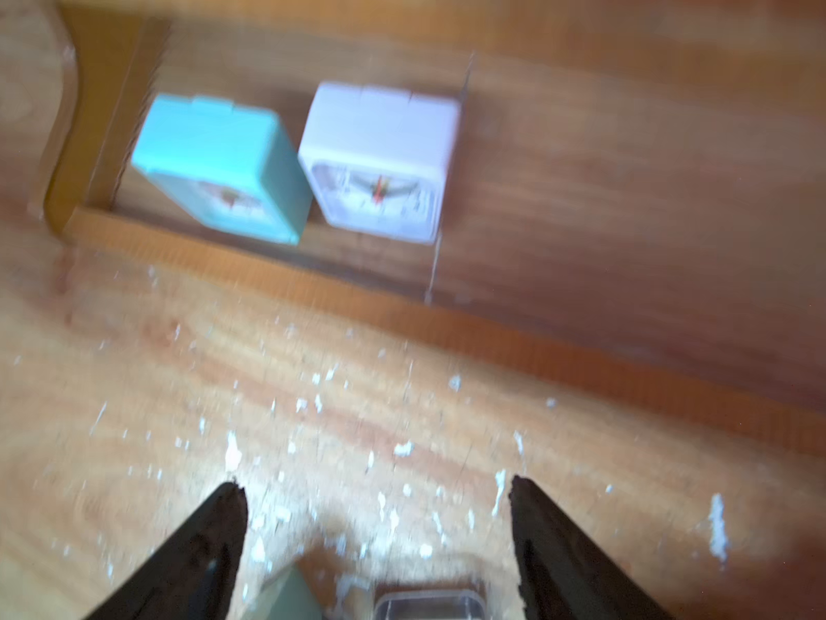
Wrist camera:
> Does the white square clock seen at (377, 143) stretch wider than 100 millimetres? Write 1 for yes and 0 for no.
0
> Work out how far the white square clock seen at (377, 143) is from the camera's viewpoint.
About 134 millimetres from the camera.
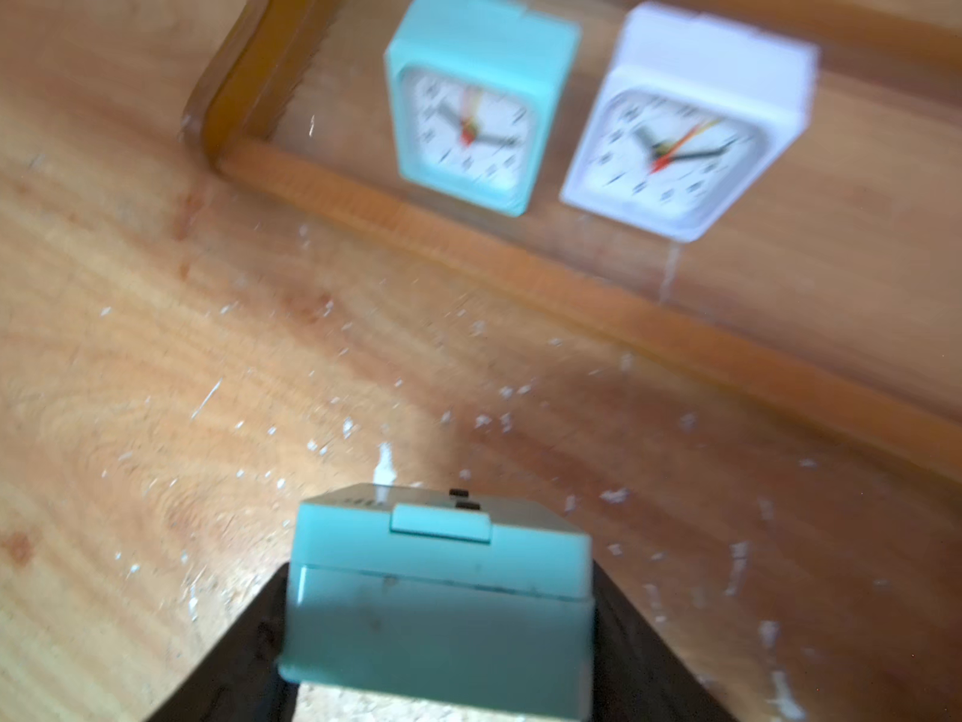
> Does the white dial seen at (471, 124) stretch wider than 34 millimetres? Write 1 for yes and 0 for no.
1
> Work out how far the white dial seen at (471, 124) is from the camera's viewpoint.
About 151 millimetres from the camera.
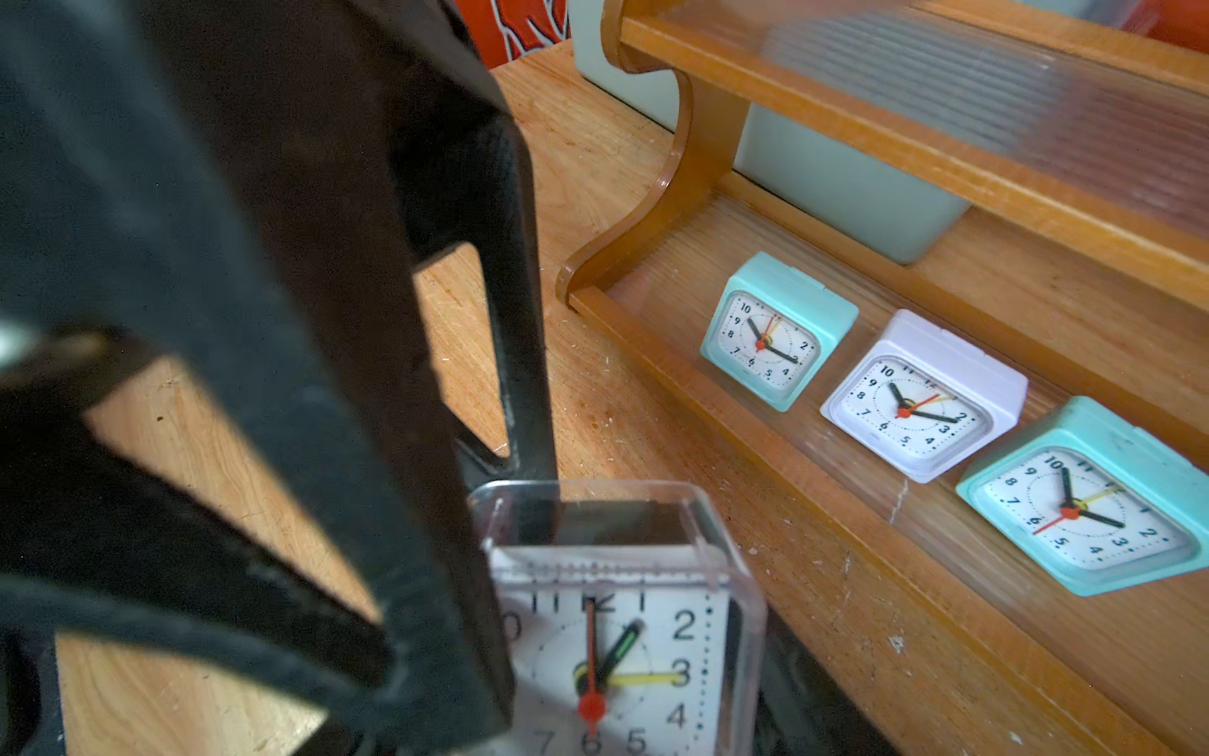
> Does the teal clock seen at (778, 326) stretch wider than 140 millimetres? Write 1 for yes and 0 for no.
0
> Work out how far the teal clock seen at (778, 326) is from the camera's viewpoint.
About 216 millimetres from the camera.
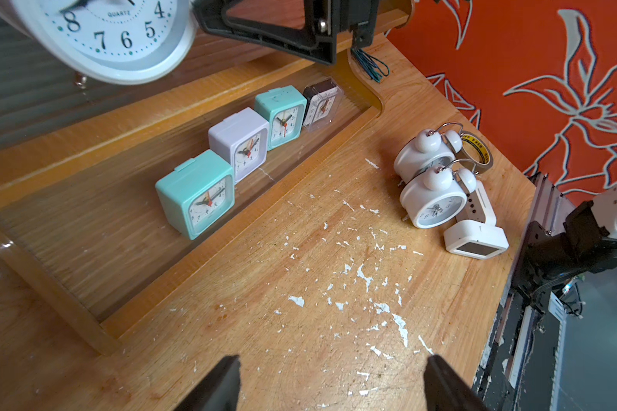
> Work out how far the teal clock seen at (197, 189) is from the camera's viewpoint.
About 223 millimetres from the camera.
